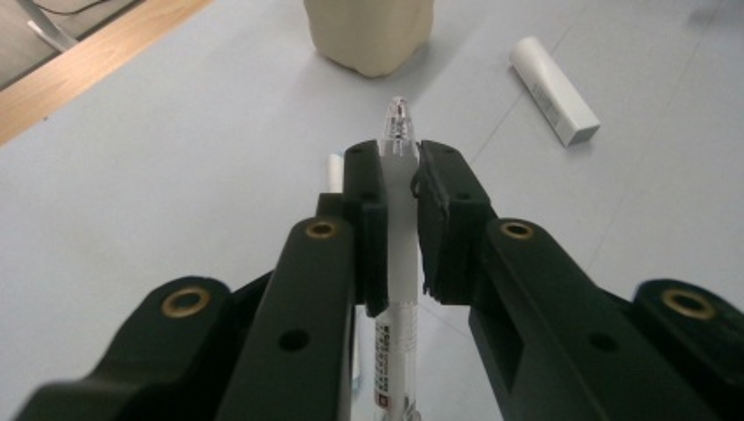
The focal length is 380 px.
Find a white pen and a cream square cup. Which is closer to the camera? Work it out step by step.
White pen: pixel (400, 206), depth ≈ 10.3 cm
Cream square cup: pixel (369, 30), depth ≈ 25.7 cm
Compare the depths: 10.3 < 25.7
Closer to the camera: white pen
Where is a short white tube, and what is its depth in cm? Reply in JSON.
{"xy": [553, 86], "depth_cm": 26.1}
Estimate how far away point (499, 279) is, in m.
0.073
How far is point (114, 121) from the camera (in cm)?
29.5
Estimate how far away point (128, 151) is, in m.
0.280
